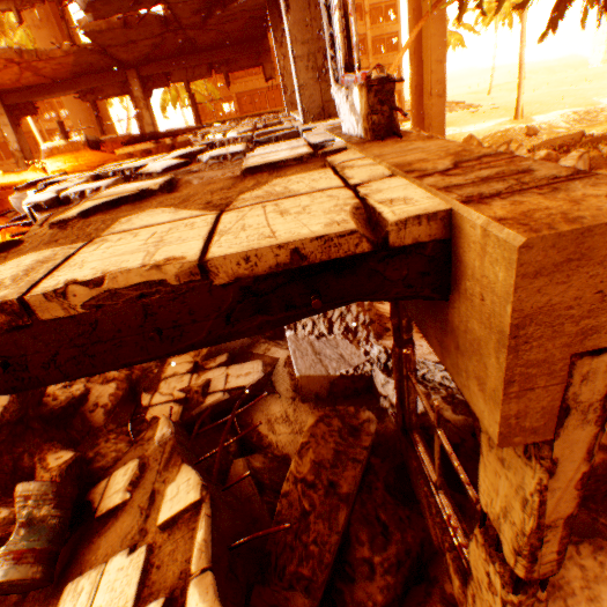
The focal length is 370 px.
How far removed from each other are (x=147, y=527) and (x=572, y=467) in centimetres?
334

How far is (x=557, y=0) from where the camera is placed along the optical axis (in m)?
19.0

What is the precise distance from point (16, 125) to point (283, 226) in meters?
17.6

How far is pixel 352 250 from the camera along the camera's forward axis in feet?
3.76

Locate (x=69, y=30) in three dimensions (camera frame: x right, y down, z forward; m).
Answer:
(-8.14, -9.52, 12.95)

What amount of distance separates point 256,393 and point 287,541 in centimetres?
256

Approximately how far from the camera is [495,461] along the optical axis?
1.54 metres

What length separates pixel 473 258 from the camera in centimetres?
103

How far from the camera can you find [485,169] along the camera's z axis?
4.44 feet

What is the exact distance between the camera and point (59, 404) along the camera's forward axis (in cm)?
514

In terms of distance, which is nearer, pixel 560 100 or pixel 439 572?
pixel 439 572

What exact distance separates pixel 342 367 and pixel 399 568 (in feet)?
7.08

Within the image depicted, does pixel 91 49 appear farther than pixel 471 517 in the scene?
Yes

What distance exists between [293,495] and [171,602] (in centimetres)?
108

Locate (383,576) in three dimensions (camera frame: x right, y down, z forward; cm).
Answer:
(71, 242, 328)

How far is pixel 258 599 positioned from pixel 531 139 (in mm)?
33205

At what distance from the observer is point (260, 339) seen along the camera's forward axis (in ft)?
20.3

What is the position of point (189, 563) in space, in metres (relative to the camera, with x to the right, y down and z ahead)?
(-0.80, 1.83, 2.60)

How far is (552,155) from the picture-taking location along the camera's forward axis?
11.9 m

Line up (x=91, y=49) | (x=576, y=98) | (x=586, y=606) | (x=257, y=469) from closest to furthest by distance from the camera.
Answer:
(x=586, y=606), (x=257, y=469), (x=91, y=49), (x=576, y=98)

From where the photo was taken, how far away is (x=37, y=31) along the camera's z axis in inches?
867

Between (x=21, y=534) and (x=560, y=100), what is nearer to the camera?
(x=21, y=534)

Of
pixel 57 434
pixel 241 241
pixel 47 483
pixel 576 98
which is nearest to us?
pixel 241 241
